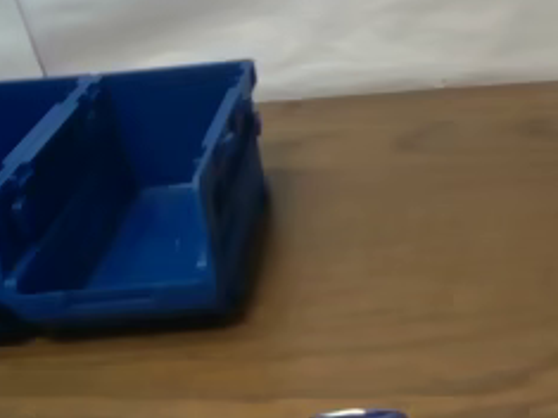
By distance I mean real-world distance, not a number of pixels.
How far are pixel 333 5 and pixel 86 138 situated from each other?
212mm

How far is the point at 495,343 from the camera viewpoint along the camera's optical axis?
0.351m

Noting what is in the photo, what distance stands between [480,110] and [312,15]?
0.470 ft

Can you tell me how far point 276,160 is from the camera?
545 mm

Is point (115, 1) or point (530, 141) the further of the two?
point (115, 1)

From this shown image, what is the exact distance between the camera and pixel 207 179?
0.372 metres

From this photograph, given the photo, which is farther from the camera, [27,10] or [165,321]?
[27,10]

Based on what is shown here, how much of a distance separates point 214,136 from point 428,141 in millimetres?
195

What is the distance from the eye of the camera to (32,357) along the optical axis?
1.340ft

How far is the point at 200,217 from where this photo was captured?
1.198 feet

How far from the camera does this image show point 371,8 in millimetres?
569

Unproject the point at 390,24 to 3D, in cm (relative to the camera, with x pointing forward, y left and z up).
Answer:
(57.4, -8.4, 13.7)

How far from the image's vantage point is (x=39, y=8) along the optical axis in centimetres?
61.0

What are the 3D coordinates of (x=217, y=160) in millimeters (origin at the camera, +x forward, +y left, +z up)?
(389, 27, 24)

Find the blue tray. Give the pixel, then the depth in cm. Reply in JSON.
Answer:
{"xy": [5, 210], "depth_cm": 38.7}

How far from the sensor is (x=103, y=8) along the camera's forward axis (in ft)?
1.974

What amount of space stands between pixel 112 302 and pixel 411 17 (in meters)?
0.314

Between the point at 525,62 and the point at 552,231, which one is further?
the point at 525,62
